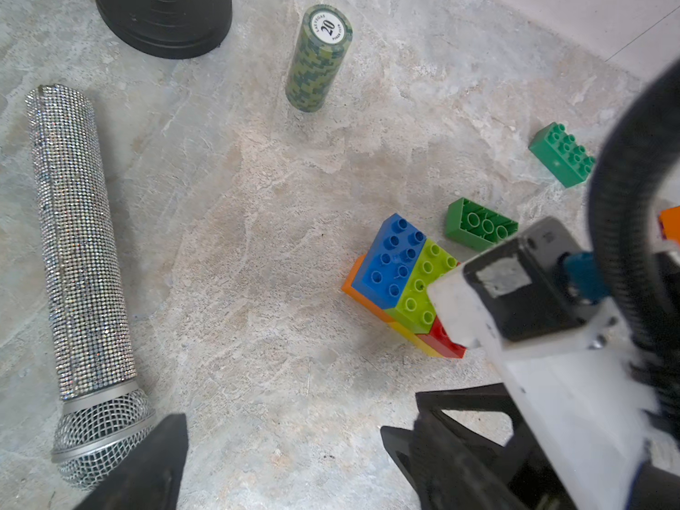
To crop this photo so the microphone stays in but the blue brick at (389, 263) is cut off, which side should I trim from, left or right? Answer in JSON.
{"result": "right"}
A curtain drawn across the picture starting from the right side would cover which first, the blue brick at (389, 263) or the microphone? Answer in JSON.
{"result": "the blue brick"}
